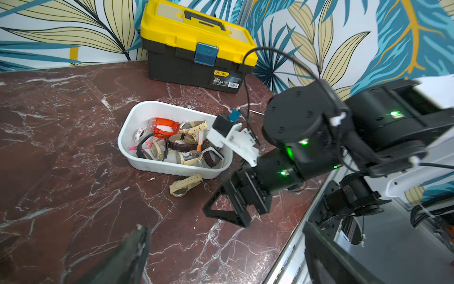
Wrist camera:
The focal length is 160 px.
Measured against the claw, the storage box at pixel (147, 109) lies left.
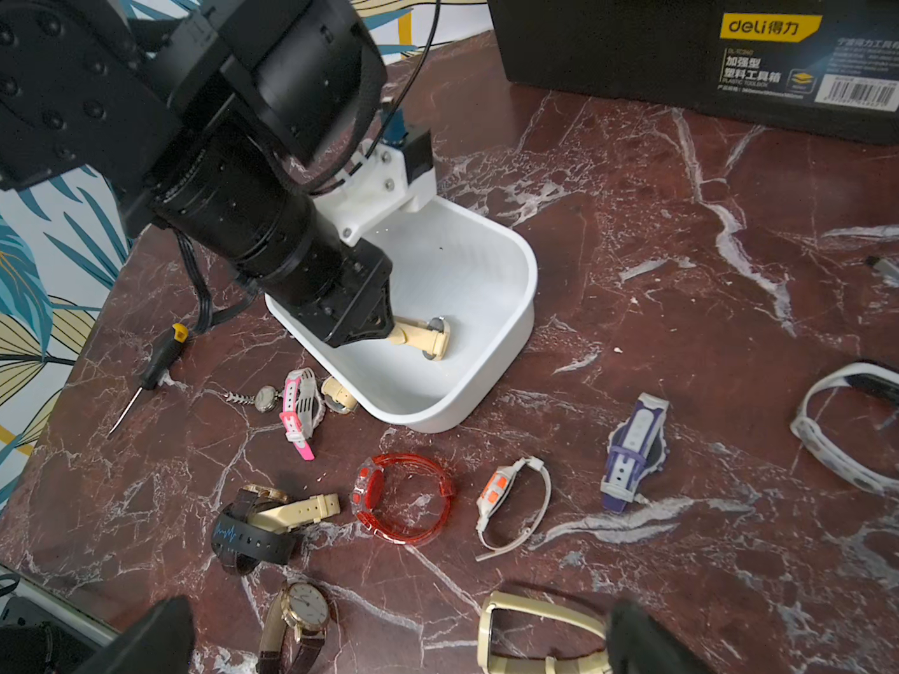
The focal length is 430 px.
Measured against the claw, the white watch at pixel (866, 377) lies right.
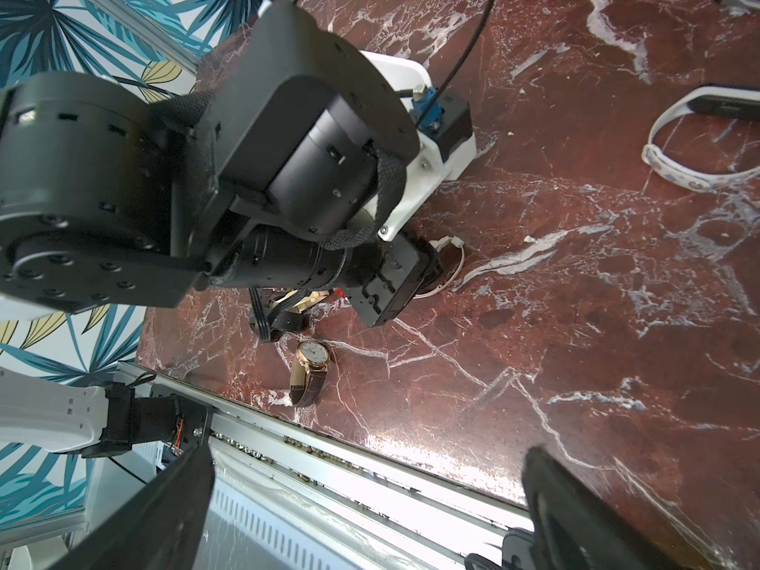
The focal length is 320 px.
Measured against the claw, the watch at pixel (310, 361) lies left.
